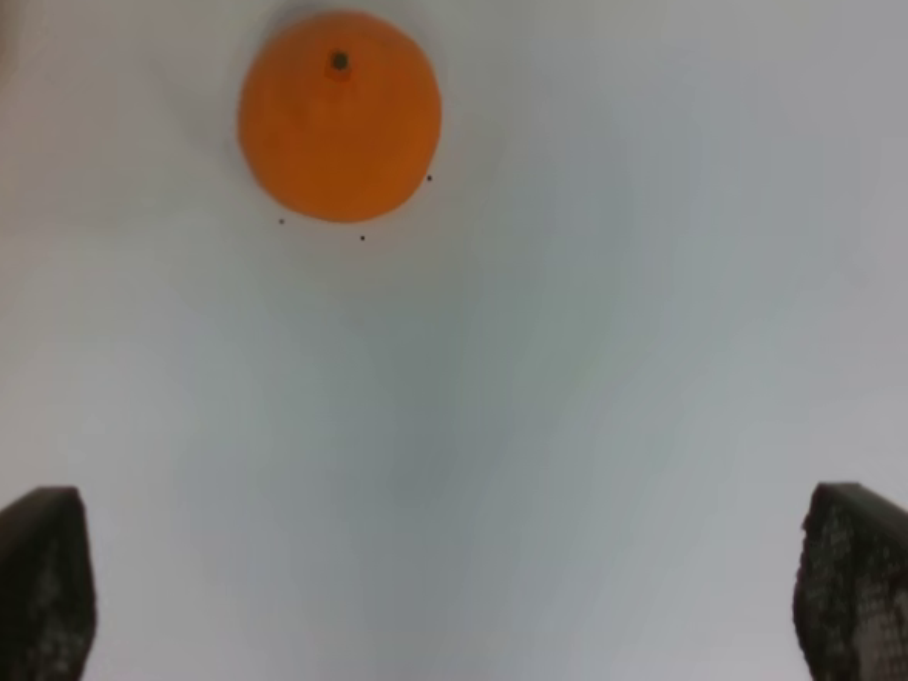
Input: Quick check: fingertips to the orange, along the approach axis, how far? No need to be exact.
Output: 24 cm.
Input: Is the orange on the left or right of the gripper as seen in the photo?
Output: Left.
